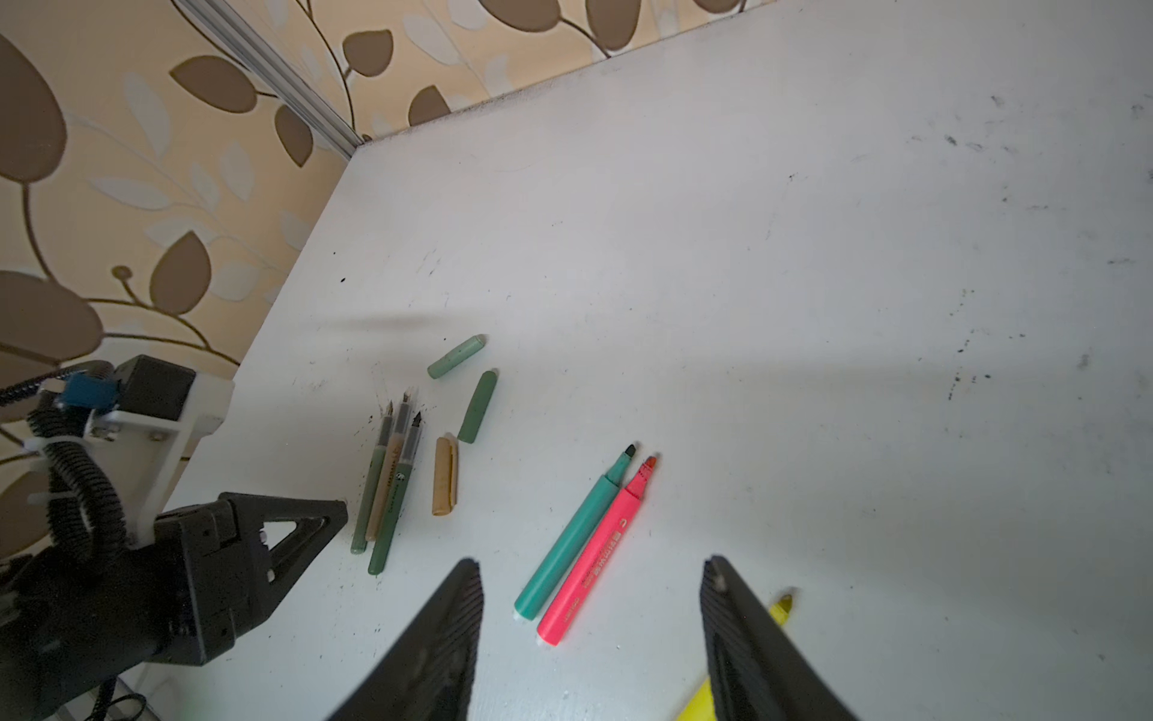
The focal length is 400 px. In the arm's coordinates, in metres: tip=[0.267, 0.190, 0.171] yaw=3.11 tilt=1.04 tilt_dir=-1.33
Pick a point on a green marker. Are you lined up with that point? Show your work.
Green marker: at (573, 536)
Where the gripper would land, going straight down: (711, 595)
Offset right in the picture: about -0.081 m
Offset up in the picture: about 0.030 m
Picture right, in the arm's axes = (cos(yaw), sin(yaw)) = (cos(3.11), sin(3.11)) = (-1.000, 0.032)
Picture up, in the arm's axes = (-sin(yaw), cos(yaw)) = (-0.032, -1.000)
Move = offset right * picture right + offset up * picture up = -0.081 * (-1.000, 0.032) + 0.030 * (-0.032, -1.000) = (0.080, -0.033) m
Goal = tip + move = (0.267, 0.190) + (0.080, -0.033) = (0.347, 0.157) m
Length of the move = sqrt(0.080^2 + (-0.033)^2) = 0.087 m
Lined up (within 0.02 m)? 0.087 >= 0.02, so no
